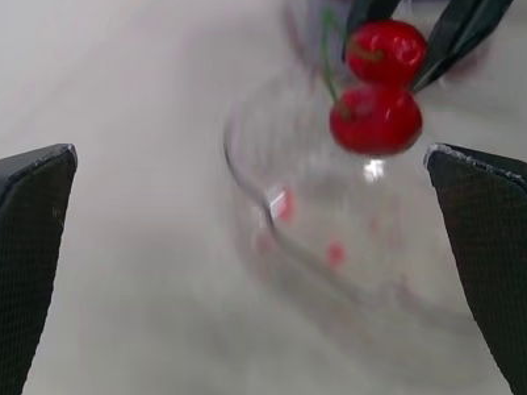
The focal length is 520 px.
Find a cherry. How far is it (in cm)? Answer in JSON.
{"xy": [375, 119], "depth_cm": 18.7}
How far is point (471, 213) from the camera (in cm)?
8.6
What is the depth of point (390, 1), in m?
0.234
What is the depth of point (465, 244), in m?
0.088
